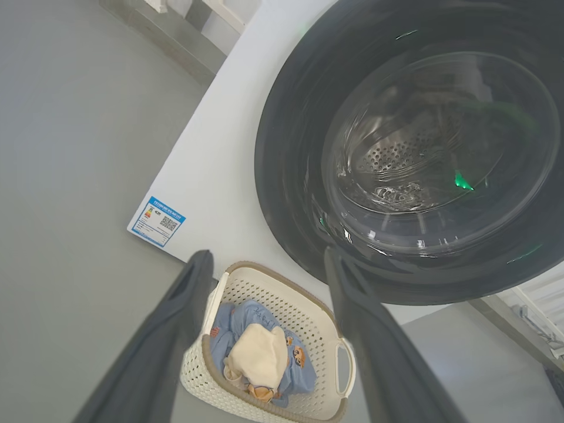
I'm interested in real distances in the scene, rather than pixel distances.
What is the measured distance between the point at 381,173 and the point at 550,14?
0.841 ft

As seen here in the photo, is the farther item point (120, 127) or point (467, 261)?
point (120, 127)

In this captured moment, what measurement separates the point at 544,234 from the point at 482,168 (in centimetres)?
12.5

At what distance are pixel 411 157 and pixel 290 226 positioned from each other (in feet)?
0.690

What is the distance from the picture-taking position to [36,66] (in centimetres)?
61.3

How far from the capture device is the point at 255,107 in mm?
356

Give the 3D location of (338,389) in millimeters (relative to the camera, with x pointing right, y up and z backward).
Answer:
(98, -314, -511)

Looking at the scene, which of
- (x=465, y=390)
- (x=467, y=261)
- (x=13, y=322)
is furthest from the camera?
(x=465, y=390)

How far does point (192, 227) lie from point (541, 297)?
1953 mm

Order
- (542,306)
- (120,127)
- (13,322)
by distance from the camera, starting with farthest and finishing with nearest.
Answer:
(542,306) > (120,127) > (13,322)

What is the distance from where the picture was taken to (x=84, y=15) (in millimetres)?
793

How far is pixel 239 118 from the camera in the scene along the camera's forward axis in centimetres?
36.8

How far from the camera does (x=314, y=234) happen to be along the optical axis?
1.451ft

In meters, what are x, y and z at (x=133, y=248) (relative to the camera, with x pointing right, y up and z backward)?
(-0.281, -0.070, -0.536)

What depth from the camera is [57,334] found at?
390 mm

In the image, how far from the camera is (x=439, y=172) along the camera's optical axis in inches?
17.45

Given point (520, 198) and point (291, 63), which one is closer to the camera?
point (291, 63)

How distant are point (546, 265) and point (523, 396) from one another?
59.03 inches

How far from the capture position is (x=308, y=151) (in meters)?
0.373

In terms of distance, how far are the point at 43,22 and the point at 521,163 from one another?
1079 mm

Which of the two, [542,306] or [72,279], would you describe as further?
[542,306]

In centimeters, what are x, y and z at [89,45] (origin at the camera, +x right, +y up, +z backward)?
(-52.7, 45.5, -74.6)

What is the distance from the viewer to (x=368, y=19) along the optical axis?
269mm
